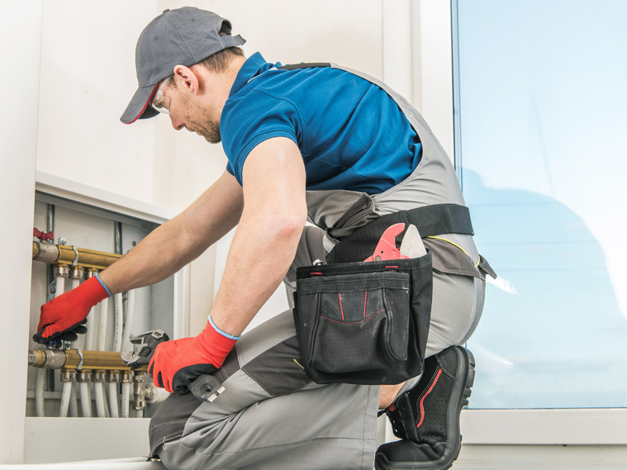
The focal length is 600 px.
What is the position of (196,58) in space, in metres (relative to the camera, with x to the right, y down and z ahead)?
(-0.22, -0.34, 1.16)

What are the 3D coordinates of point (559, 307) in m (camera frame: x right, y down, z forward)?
(0.66, 0.20, 1.56)

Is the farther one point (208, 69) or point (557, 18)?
point (557, 18)

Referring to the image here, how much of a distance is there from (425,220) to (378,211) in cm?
8

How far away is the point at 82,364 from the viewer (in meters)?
1.38

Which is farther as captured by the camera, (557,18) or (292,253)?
(557,18)

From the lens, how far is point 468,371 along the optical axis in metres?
1.14

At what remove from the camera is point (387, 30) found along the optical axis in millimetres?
1740

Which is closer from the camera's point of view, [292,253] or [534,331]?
[292,253]

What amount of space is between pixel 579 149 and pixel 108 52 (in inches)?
55.0

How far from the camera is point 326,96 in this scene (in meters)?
1.04

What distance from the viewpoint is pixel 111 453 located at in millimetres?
1414

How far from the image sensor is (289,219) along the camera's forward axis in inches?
35.1

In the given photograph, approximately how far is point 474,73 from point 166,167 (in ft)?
3.29

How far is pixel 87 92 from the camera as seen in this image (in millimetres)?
1741

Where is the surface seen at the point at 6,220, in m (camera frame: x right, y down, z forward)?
(-0.52, -0.02, 1.04)

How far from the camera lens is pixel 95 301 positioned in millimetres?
1351

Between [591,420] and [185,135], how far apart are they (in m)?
1.44

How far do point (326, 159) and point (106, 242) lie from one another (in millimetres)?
786

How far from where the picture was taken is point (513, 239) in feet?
5.34

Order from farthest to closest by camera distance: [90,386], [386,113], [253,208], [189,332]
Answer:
[189,332] > [90,386] > [386,113] > [253,208]

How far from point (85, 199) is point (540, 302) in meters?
1.19

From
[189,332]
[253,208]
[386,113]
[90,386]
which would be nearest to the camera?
[253,208]
